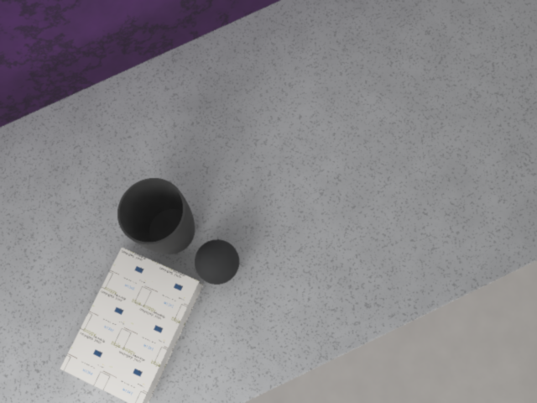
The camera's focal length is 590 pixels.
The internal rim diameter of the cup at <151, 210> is 3 inches.
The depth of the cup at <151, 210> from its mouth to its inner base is 4 inches.
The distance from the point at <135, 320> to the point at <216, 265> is 6 inches.
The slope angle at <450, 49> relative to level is 0°.
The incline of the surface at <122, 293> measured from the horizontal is 0°.
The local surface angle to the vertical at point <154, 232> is 90°.
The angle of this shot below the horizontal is 73°.
